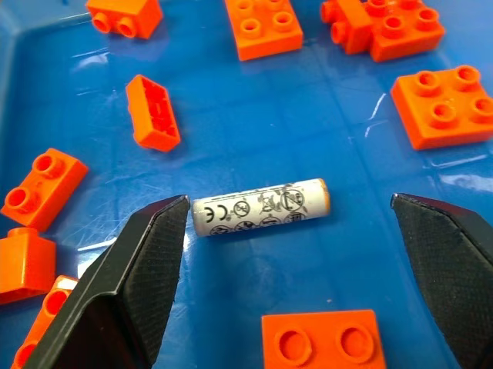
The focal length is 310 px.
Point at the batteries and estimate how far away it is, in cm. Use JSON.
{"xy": [260, 207], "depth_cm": 10.7}
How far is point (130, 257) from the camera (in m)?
0.06
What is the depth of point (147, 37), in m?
0.17
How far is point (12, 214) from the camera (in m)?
0.12
